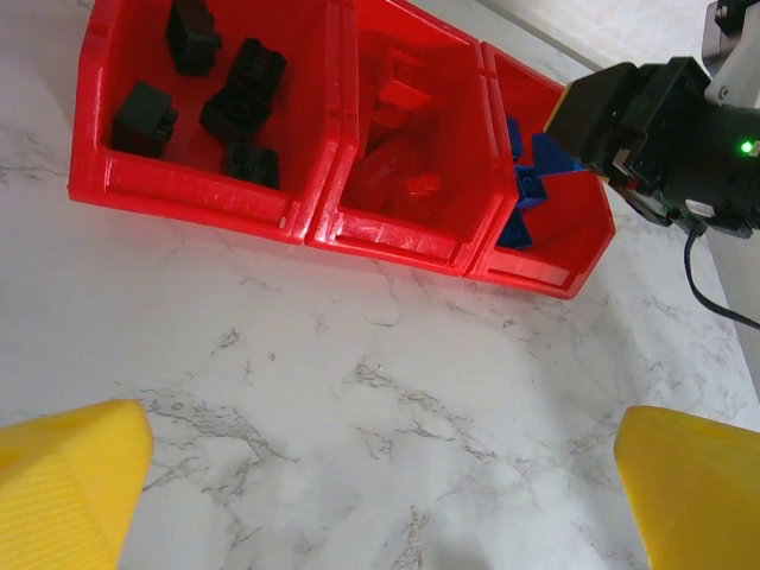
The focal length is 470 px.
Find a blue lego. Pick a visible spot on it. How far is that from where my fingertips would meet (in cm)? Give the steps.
Where the fingertips would meet: pixel (383, 428), depth ≈ 9.5 cm
Blue lego: pixel (534, 196), depth ≈ 38.6 cm
Ahead = object depth - fingertip depth = 38.6 - 9.5 = 29.1 cm
Right of the fingertips ≈ 12.9 cm
Down from the fingertips ≈ -10.2 cm
Straight-line distance = sqrt(ahead^2 + right^2 + down^2) = sqrt(29.1^2 + 12.9^2 + (-10.2)^2) = 33.4 cm
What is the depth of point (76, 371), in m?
0.22
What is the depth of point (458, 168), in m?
0.34
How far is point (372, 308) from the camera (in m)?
0.32
